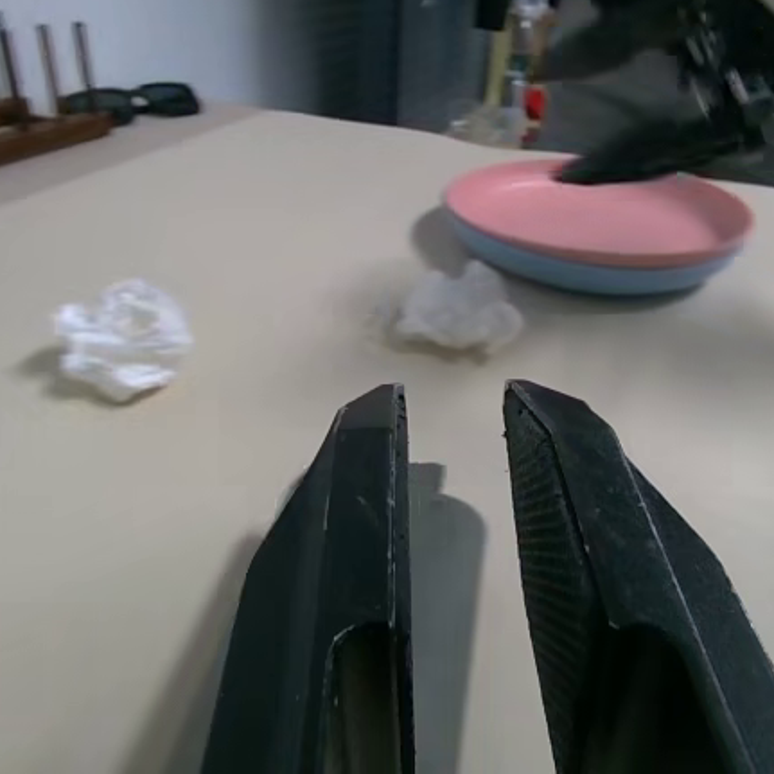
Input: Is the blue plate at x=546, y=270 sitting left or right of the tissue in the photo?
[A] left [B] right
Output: B
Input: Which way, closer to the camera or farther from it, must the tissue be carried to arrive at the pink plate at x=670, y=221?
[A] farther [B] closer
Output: A
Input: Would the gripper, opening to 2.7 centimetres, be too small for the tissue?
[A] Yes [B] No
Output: A
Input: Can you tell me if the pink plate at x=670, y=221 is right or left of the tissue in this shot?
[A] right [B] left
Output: A
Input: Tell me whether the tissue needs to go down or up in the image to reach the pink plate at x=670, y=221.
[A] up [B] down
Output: A
